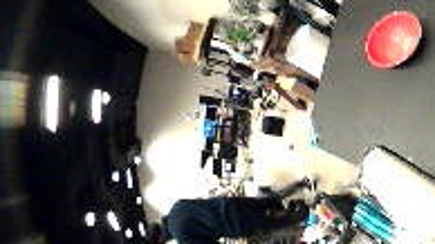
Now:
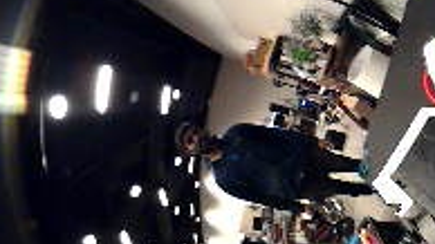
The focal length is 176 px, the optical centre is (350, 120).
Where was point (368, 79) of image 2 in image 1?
[307, 57]
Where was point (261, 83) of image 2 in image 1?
[189, 74]
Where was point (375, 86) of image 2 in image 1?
[314, 64]
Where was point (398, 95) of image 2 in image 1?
[342, 65]
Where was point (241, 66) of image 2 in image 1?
[168, 56]
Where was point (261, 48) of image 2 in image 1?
[191, 33]
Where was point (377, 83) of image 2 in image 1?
[317, 62]
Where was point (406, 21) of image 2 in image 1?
[347, 0]
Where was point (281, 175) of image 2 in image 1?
moved
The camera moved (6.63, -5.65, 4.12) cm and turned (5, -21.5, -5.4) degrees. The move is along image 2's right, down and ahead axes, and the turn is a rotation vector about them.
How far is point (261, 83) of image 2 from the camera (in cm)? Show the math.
In image 1: (189, 74)
Lens distortion: too large to triangulate
Depth by eye ≈ 458.3 cm
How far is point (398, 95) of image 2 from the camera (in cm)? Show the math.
In image 1: (342, 65)
Lens distortion: small
Corrected for the turn = (342, 65) rotated by (-5, 21.5, 5.4) degrees = (414, 82)
Disparity in x = 414 - 398 = 16 px
Pixels from centre = 414 - 350 = 64 px
Depth = (focal length * move right - pixels from centre * move ahead) / disparity = (176 * 6.63 - 64 * 4.12) / 16 = (1166.88 - 263.68) / 16 = 903.2 / 16 = 56.5 cm
